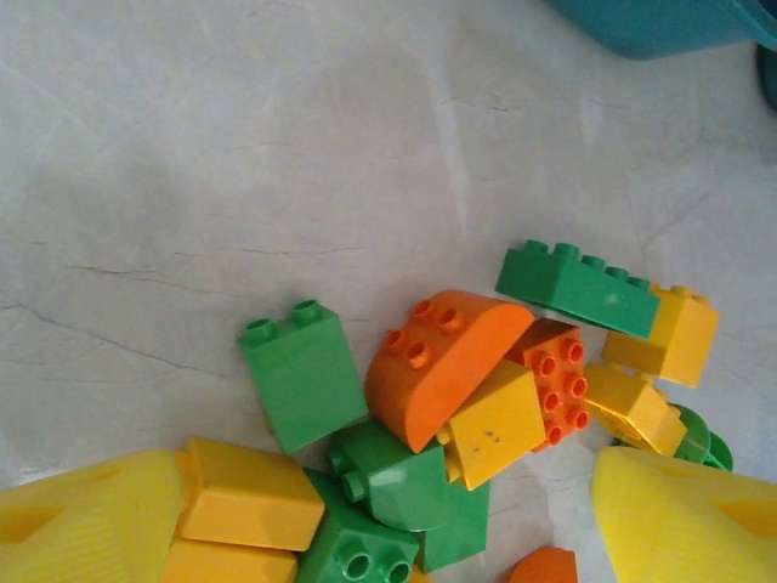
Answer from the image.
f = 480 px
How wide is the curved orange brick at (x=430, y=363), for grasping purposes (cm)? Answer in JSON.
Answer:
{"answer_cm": 3.5}
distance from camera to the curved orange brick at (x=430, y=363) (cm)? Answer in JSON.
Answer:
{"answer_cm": 15.5}
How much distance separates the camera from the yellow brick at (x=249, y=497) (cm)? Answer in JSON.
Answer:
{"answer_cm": 13.1}
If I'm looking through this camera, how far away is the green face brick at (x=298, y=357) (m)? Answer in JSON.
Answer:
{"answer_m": 0.148}
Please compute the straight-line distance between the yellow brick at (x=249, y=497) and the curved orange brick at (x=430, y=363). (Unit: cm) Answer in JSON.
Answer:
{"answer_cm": 6.7}
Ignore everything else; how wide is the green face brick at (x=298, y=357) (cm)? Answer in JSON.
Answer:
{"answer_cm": 3.0}
